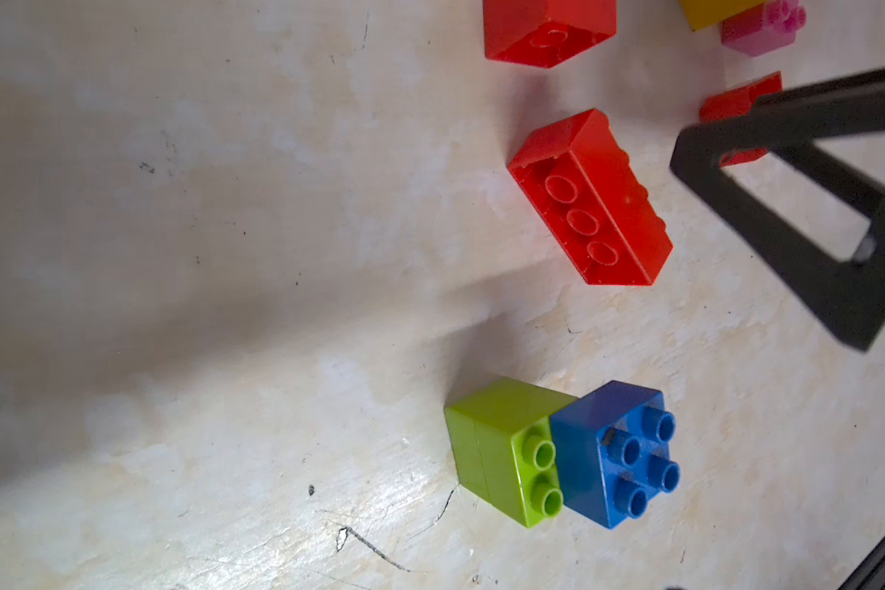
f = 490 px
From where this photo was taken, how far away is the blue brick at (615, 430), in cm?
14.3cm
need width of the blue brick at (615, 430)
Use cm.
3.6cm
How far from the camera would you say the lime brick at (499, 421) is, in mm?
161mm
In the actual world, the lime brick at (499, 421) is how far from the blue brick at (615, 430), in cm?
3.6cm
